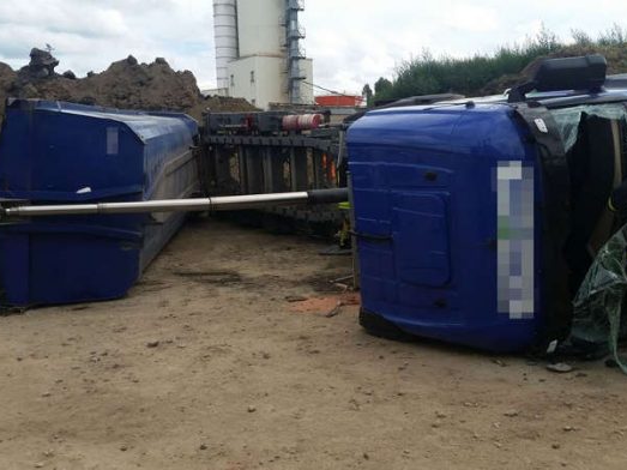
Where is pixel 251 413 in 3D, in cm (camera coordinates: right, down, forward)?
(-34, 98, 428)

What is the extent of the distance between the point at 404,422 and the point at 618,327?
1.57 metres

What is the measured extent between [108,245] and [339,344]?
8.38 feet

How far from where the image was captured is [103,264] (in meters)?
6.99

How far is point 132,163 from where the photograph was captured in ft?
22.9

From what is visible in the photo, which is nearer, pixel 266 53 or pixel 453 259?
pixel 453 259

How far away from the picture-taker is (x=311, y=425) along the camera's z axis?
4068 mm

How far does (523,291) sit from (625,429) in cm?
114

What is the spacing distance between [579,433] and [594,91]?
8.70ft

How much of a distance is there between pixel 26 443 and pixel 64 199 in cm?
311

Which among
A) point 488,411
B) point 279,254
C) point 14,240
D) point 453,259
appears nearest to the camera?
point 488,411

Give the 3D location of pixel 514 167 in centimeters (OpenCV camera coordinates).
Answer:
(120, -40, 456)

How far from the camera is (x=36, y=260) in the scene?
679cm

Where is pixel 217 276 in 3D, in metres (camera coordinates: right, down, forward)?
(-1.02, 0.44, 8.30)

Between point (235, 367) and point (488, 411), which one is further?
point (235, 367)

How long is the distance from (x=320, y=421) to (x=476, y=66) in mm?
23650

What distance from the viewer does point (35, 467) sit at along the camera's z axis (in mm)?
3733

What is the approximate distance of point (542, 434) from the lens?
3782 millimetres

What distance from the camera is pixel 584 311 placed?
4.76 metres

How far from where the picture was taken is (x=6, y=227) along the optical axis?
663cm

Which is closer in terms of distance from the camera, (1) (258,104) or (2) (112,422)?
(2) (112,422)

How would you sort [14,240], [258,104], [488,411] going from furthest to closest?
[258,104]
[14,240]
[488,411]

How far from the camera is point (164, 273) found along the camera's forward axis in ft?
27.7
